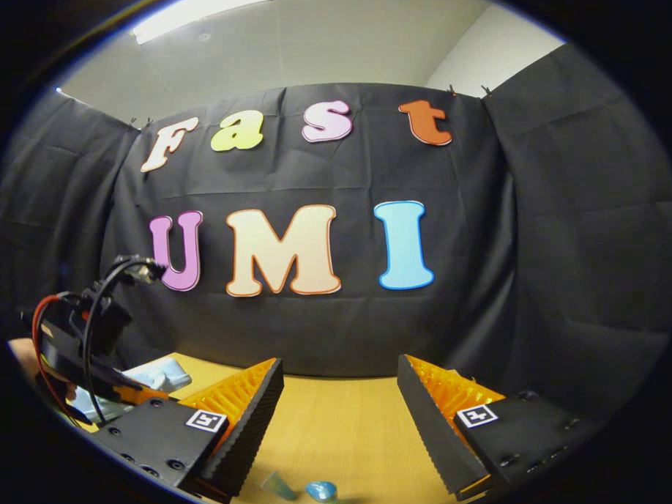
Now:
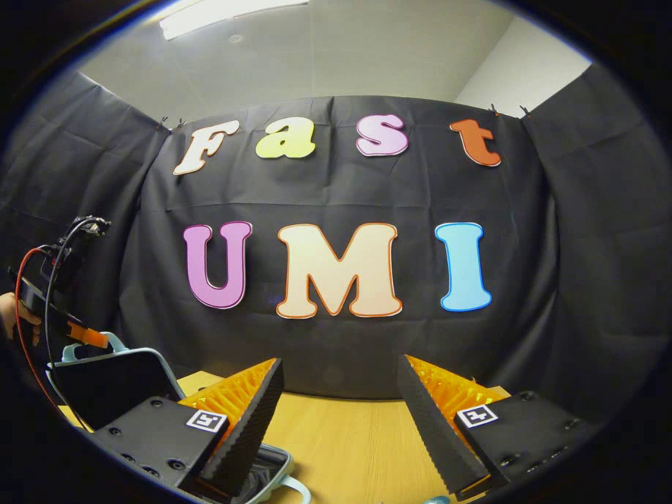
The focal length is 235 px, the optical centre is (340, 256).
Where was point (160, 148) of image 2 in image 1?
[130, 147]
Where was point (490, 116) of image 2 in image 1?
[446, 96]
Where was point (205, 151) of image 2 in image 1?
[167, 148]
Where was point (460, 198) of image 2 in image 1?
[403, 178]
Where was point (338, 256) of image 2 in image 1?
[279, 238]
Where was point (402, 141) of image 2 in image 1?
[346, 126]
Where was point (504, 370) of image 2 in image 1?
[459, 351]
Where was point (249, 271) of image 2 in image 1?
[204, 255]
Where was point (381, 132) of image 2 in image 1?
[327, 119]
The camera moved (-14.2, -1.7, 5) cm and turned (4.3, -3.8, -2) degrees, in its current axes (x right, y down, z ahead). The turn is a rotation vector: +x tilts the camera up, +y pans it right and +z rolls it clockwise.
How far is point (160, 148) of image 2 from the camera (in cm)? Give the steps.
Match in image 1: (130, 147)
Lens distortion: too large to triangulate
Depth ≈ 86.8 cm
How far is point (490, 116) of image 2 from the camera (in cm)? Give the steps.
Match in image 1: (446, 96)
Lens distortion: too large to triangulate
Depth ≈ 79.7 cm
